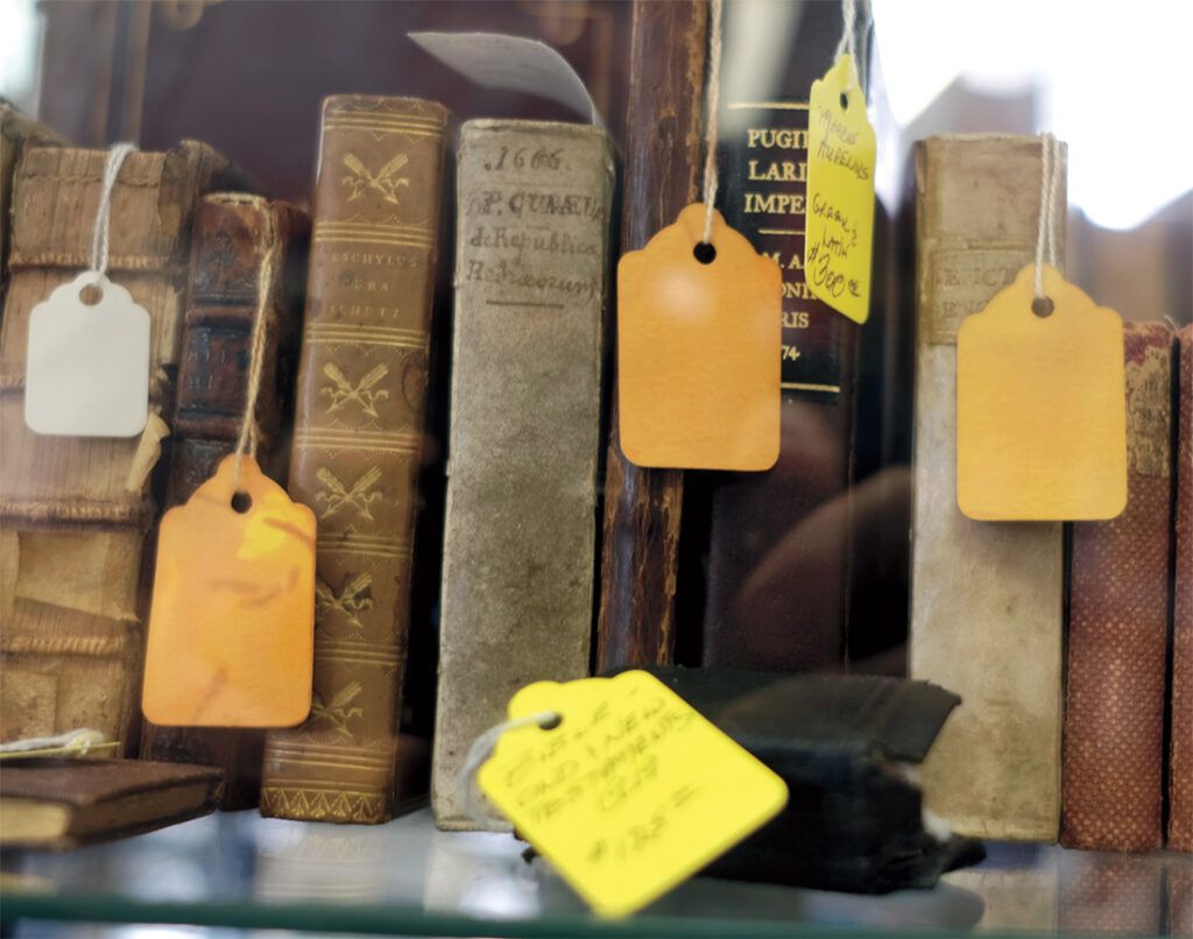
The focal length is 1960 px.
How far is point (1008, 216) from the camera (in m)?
0.371
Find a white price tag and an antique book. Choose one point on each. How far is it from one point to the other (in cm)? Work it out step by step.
White price tag: pixel (87, 361), depth: about 38.1 cm
Antique book: pixel (362, 447), depth: about 37.5 cm
Gap in the image plane: about 5.7 cm
Depth gap = 38.1 - 37.5 = 0.6 cm
Straight-line distance = sqrt(gap in the image plane^2 + depth gap^2) = sqrt(5.7^2 + 0.6^2) = 5.7 cm
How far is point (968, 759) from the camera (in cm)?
36.2
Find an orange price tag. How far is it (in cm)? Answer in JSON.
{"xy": [232, 606], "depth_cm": 36.9}
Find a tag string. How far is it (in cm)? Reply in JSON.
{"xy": [255, 353], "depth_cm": 38.2}
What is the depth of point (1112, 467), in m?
0.358
